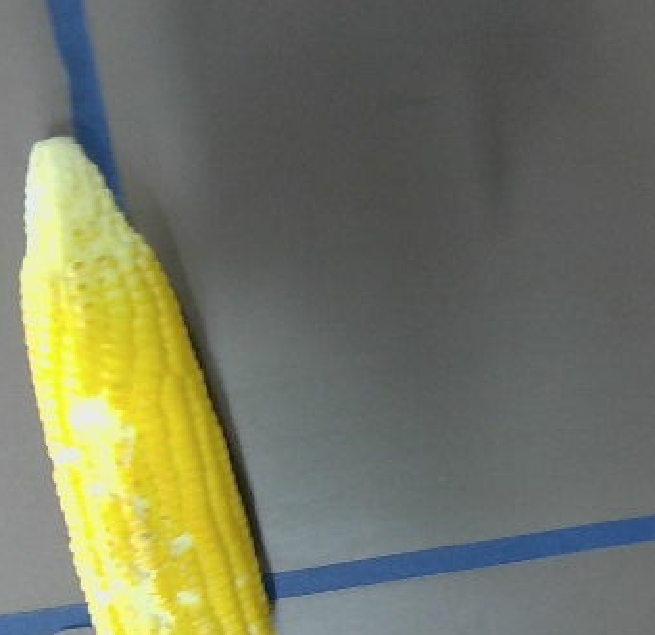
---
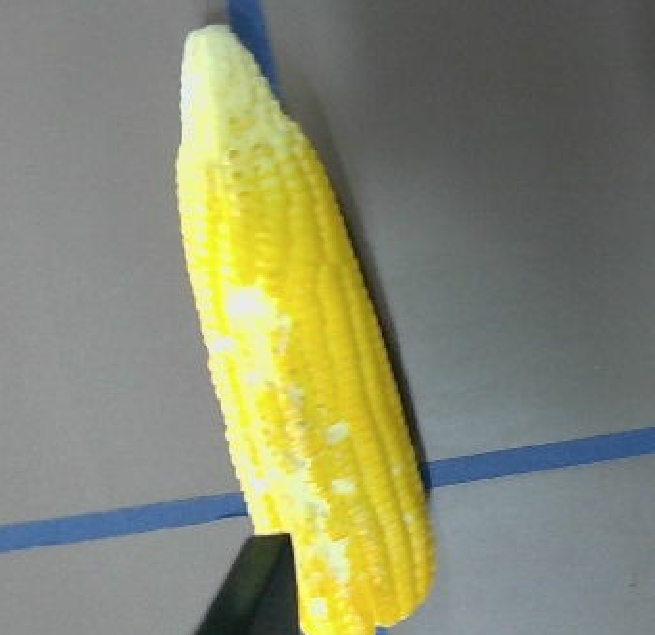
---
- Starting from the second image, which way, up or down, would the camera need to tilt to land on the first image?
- Up
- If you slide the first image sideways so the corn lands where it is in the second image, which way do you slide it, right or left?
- Right
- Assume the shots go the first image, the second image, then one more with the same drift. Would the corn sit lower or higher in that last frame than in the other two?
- Higher
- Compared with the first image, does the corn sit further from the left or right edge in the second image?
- Left
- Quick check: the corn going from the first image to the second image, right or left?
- Right
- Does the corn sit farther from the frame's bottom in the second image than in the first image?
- Yes
